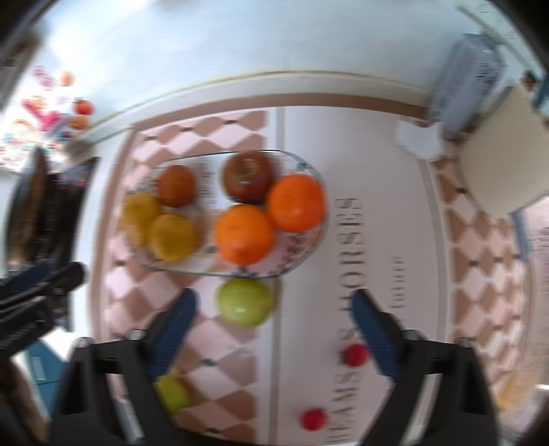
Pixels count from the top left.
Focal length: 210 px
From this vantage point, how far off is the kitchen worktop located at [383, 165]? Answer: 0.263 m.
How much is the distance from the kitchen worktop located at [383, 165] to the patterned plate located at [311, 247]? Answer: 0.171 m.
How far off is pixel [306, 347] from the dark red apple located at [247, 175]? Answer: 0.201 m.
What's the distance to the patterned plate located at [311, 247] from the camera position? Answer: 0.218 m.
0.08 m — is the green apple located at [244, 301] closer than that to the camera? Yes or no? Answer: No.
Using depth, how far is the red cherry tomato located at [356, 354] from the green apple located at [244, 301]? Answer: 0.133 m.
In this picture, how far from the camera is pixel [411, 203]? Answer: 0.245 m.
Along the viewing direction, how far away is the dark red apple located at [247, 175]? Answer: 0.210 m.
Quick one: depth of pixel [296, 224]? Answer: 0.208 m.
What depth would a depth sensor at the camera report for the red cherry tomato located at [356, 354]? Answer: 0.187 m.
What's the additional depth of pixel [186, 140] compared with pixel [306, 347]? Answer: 0.097 m.
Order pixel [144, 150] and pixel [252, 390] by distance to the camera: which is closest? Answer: Pixel [252, 390].
